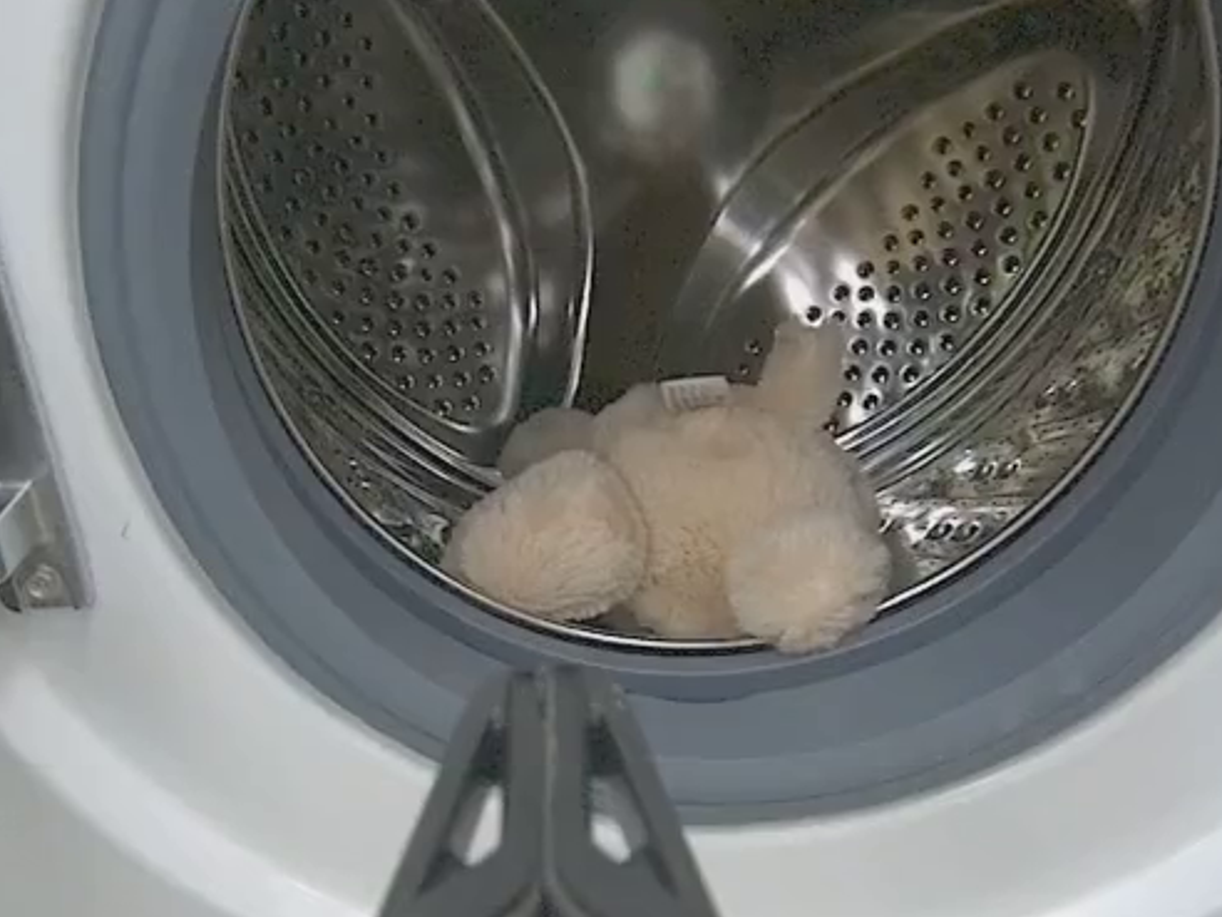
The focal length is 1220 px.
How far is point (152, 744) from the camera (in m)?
0.399
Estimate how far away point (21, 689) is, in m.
0.379
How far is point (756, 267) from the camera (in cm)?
69.8
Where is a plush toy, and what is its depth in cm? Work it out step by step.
Pixel: (674, 510)
Endpoints: (459, 577), (866, 487)
Size in the image = √((866 − 459)² + (577 − 487)²) = 417 px
True size ≈ 16.8 cm
Distance = focal length × true size / size in the image = 1220 × 16.8 / 417 = 49.2 cm
